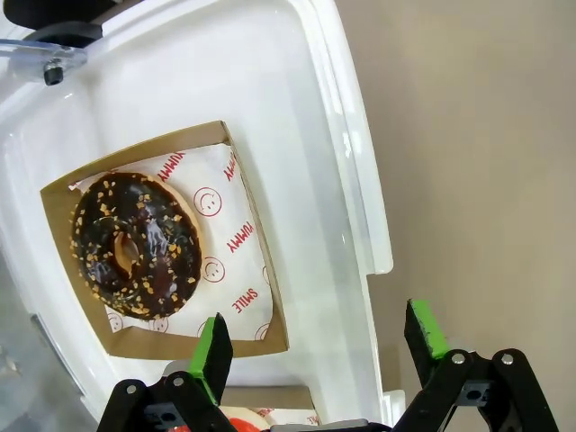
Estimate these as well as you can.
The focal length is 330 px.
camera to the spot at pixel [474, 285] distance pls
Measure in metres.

Approx. 0.21 metres

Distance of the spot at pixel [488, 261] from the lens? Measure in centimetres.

Approx. 20 centimetres

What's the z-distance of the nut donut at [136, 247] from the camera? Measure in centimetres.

Approx. 19 centimetres

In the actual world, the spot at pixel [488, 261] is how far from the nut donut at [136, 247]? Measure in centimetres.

Approx. 24 centimetres

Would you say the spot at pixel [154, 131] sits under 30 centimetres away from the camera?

Yes

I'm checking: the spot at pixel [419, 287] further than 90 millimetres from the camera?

Yes

